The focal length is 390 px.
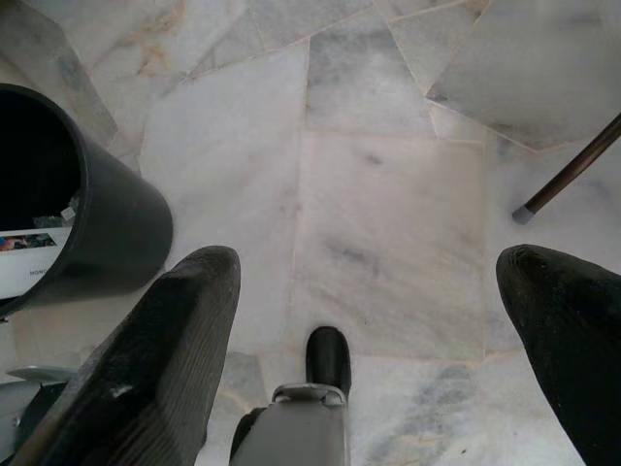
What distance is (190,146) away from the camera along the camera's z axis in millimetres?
724

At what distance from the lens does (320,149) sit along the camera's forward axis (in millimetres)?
686

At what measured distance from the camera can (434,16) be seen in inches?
27.06

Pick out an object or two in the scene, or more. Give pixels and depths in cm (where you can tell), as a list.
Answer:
- thin table leg (572, 170): 52.5 cm
- bin (68, 215)

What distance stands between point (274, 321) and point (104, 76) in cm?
58.7

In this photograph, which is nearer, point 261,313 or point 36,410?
point 36,410

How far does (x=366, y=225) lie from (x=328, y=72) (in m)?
0.287

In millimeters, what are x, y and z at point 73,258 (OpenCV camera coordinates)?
(-274, 36, 449)

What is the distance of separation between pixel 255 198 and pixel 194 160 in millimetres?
140

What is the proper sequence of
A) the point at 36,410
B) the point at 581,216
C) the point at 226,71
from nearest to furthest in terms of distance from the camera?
the point at 36,410 < the point at 581,216 < the point at 226,71

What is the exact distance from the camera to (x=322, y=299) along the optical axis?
0.646m

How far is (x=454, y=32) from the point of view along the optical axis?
26.74 inches

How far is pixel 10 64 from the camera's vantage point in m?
0.799

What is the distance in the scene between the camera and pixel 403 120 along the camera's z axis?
67.0 centimetres

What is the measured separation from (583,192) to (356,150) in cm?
36.6

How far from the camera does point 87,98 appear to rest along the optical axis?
773 millimetres

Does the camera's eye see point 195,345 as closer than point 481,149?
Yes

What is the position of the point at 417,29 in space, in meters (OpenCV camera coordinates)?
(0.191, -0.351, 0.689)
